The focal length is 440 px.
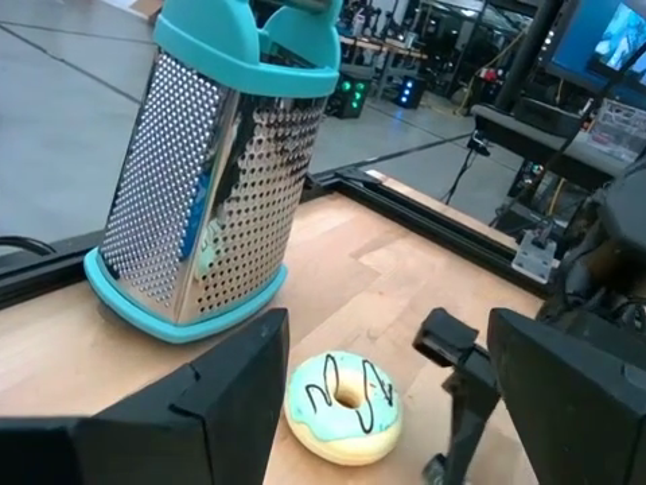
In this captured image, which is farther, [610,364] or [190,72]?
[190,72]

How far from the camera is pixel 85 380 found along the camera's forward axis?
11.05 inches

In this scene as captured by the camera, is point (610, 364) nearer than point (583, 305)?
Yes

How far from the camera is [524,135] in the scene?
955mm

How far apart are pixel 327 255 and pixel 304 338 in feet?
0.49

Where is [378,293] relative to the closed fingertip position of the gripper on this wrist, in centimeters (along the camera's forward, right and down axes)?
(35.3, 4.3, 3.3)

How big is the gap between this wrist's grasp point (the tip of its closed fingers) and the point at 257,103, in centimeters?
17.9

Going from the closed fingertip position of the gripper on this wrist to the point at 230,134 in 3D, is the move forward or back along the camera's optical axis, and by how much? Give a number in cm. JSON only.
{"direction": "forward", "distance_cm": 14.1}

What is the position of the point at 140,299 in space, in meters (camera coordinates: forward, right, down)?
(0.307, -0.125, 0.040)

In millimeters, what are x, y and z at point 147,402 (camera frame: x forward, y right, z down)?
(63, -25, 23)

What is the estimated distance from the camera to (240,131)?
0.25 m

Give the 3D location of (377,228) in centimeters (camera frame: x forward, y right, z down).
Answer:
(60.2, 7.6, -1.9)

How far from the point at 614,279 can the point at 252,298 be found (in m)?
0.26

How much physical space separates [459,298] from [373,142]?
4052mm

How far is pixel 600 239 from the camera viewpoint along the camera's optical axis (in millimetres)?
255

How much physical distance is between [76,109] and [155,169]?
10.431 ft

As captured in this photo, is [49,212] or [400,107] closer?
[49,212]

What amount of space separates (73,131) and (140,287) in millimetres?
2784

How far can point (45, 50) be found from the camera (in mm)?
3856

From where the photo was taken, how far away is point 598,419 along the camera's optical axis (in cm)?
6.4

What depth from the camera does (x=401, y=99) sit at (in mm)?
5882

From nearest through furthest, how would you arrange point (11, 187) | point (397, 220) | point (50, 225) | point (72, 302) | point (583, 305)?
1. point (583, 305)
2. point (72, 302)
3. point (397, 220)
4. point (50, 225)
5. point (11, 187)

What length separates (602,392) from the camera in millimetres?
63

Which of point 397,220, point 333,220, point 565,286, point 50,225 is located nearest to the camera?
point 565,286

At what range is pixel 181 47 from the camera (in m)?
0.24

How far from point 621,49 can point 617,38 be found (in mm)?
39

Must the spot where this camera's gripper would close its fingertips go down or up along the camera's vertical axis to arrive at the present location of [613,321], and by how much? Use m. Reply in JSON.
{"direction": "down", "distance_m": 0.029}
